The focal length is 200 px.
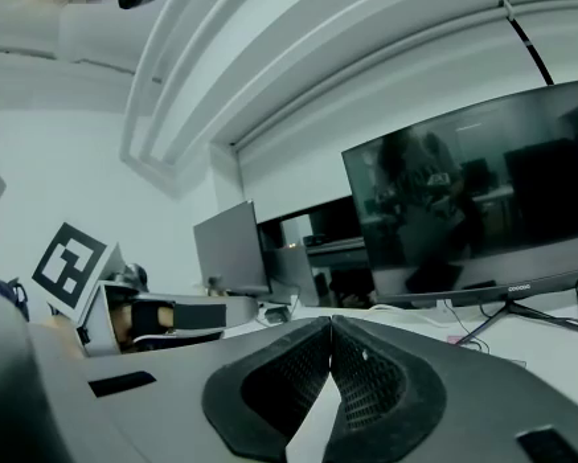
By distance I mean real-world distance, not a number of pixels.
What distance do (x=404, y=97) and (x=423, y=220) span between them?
61.4 cm

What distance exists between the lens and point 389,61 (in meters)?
0.598

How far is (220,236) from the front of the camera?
35.94 inches

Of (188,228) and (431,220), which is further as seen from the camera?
(188,228)

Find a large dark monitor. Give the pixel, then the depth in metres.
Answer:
(494, 195), 0.220 metres

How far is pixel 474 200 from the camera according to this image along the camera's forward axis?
24.6 centimetres

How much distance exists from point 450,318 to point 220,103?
4.986ft

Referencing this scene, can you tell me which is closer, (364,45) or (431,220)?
(431,220)

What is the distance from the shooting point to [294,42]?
2.373 feet

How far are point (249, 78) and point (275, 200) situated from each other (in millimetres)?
708

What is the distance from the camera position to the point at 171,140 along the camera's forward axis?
4.745 ft

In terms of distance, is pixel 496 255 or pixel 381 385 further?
pixel 496 255

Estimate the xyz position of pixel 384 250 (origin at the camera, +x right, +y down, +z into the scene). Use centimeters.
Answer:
(19.7, 4.2, 38.3)

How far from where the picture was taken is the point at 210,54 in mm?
774

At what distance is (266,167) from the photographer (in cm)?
118.4

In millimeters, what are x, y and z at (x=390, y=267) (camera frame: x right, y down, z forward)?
(212, 80, 380)

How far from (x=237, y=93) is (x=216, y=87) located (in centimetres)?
12.6

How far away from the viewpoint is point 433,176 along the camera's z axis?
0.289 metres
